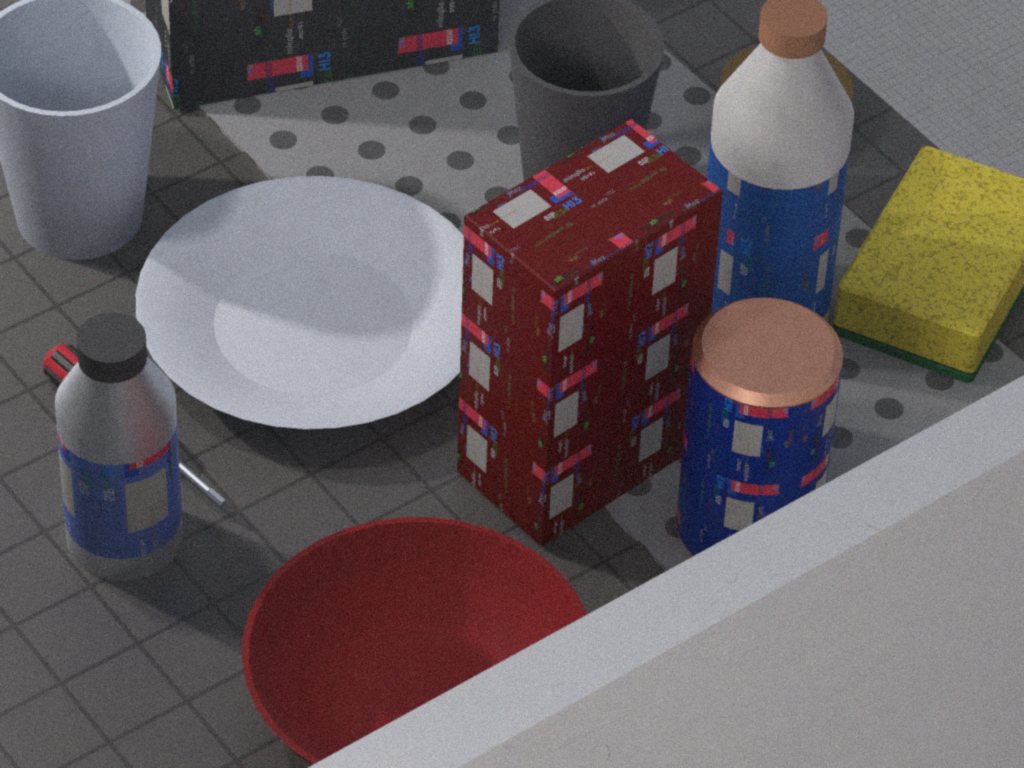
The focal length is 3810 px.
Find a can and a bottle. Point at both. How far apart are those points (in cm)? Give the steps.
Can: pixel (755, 416), depth ≈ 164.4 cm
Bottle: pixel (118, 453), depth ≈ 165.7 cm
Difference in the image plane ≈ 27.6 cm
Depth difference = 165.7 - 164.4 = 1.3 cm
Total distance = √(difference in the image plane² + depth difference²) = √(27.6² + 1.3²) = 27.6 cm
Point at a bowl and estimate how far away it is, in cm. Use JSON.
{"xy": [391, 624], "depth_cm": 169.8}
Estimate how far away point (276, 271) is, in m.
1.847
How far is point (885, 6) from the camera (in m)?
3.396
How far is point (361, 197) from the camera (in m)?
1.864
